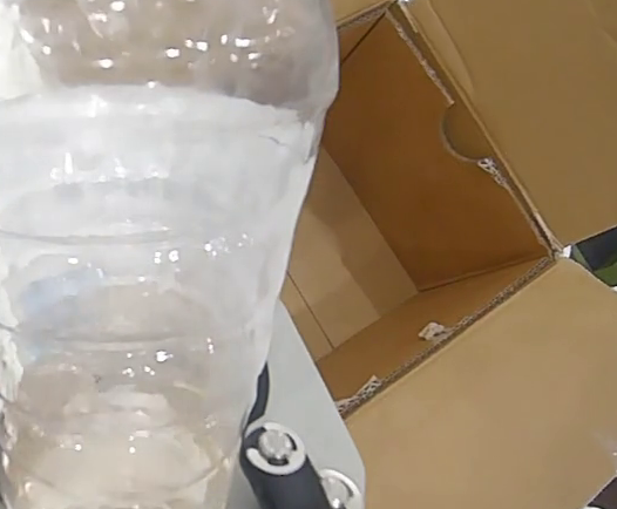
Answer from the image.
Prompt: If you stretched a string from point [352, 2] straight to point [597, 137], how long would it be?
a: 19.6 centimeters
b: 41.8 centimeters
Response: a

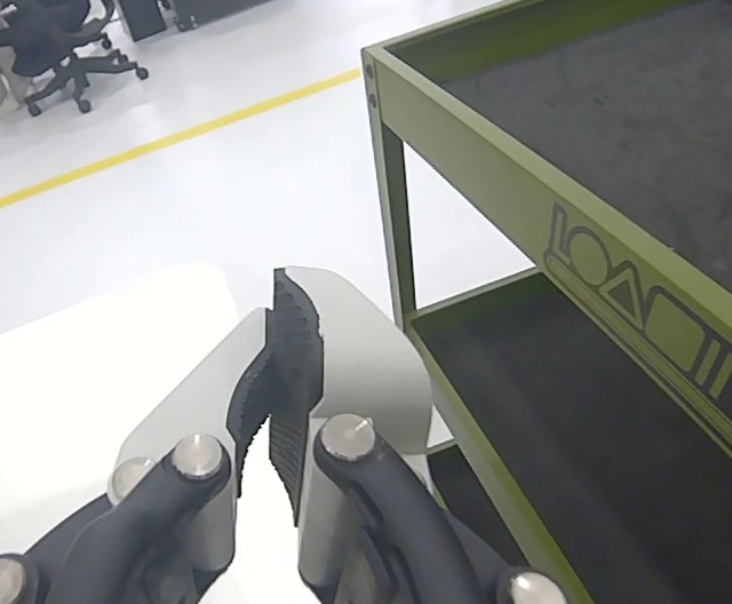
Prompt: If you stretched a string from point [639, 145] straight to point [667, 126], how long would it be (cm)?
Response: 3.1 centimeters

